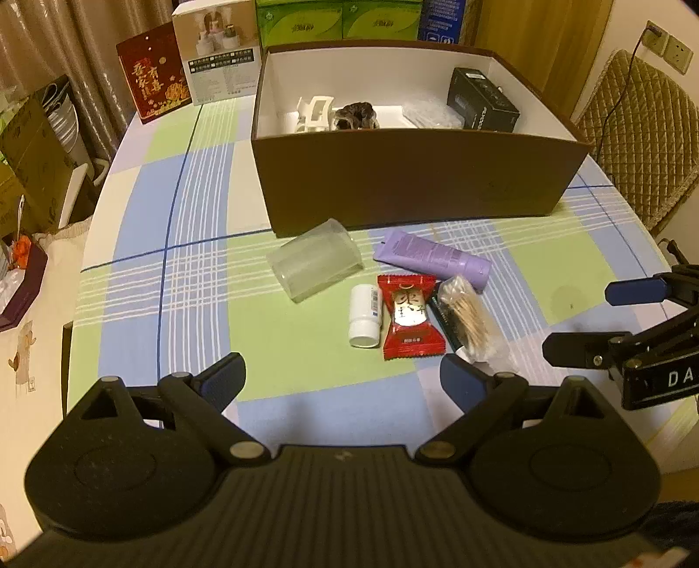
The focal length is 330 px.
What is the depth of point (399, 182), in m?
0.269
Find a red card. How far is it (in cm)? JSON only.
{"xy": [153, 74], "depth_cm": 35.4}
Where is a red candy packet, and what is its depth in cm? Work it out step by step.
Pixel: (410, 316)
Opposite edges: (408, 274), (415, 356)
Size in pixels = √((415 - 408)² + (356 - 274)²) = 82 px
Actual size ≈ 6.7 cm
Depth = focal length × actual size / size in pixels = 330 × 6.7 / 82 = 27.0 cm
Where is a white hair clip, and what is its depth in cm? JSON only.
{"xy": [315, 114], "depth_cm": 37.1}
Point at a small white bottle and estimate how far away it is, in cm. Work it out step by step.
Pixel: (365, 315)
Opposite edges: (365, 284), (365, 348)
Size in pixels = 348 - 284 = 64 px
Actual size ≈ 5.0 cm
Depth = focal length × actual size / size in pixels = 330 × 5.0 / 64 = 25.8 cm
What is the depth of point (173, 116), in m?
0.424
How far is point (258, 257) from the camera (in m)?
0.297
